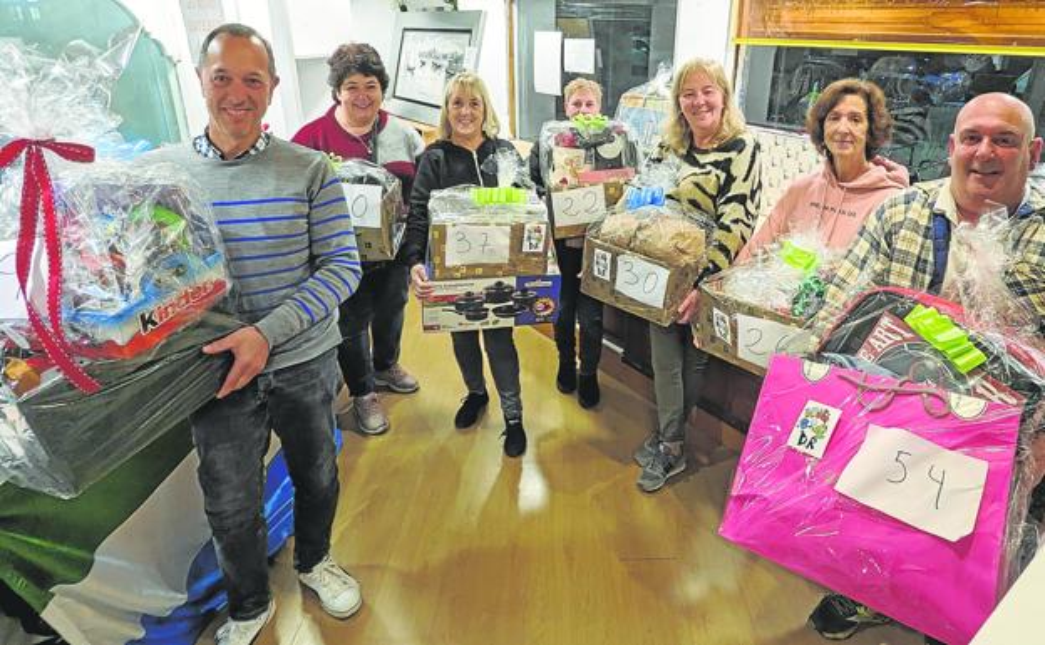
1. Would the white sneaker at (334, 588) be farther from the viewpoint than the grey trousers at (675, 377)? True or false?
False
2. The gift basket wrapped in cellophane at (647, 250) is how far from the camera? Use m. Just the number.
2.18
3. How far does the camera sit from the surface at (389, 151)? Use m. Just the number.
2.65
4. Tell me which of the surface at (784, 386) and the surface at (741, 342) sits nearer to the lens.
surface at (784, 386)
5. What is the direct line distance between the grey trousers at (675, 377) and the surface at (389, 151)? Use m. Just the number.
1.25
6. Which has the lower depth value, the surface at (878, 392) or the black sneaker at (843, 617)?
surface at (878, 392)
7. What distance separates the white sneaker at (334, 588) from the black sneaker at (843, 617)? Use m. Just the number.
1.36
